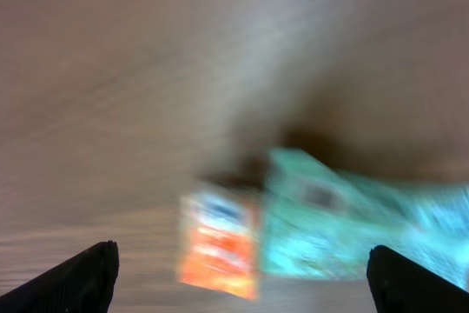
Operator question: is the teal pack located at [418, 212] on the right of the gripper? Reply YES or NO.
YES
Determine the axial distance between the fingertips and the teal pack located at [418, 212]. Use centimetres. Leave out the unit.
6.4
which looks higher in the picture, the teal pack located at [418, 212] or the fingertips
the teal pack located at [418, 212]
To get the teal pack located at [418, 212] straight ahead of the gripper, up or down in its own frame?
down
